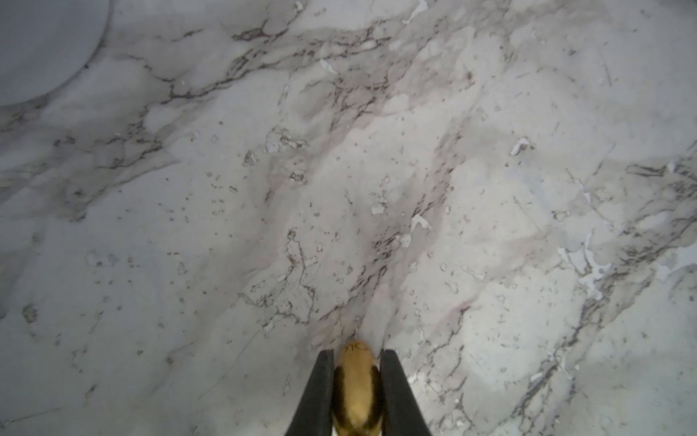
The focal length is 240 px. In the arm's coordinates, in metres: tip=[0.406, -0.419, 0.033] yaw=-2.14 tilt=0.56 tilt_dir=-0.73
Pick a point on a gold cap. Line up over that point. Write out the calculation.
Gold cap: pixel (357, 381)
Spot straight below the gripper: (352, 360)
Offset right in the picture ≈ 0.000 m
Offset up in the picture ≈ 0.002 m
Picture right, in the arm's axes = (cos(yaw), sin(yaw)) = (cos(-2.14), sin(-2.14)) = (-0.539, -0.842)
Picture up, in the arm's axes = (-sin(yaw), cos(yaw)) = (0.842, -0.539)
Move = offset right × picture right + offset up × picture up = 0.000 × (-0.539, -0.842) + 0.002 × (0.842, -0.539) = (0.002, -0.001) m
Goal = tip + move = (0.406, -0.419) + (0.002, -0.001) = (0.408, -0.420) m
Length of the move = √(0.002² + (-0.001)²) = 0.002 m
Lined up before moving (within 0.02 m)? 0.002 < 0.02, so yes
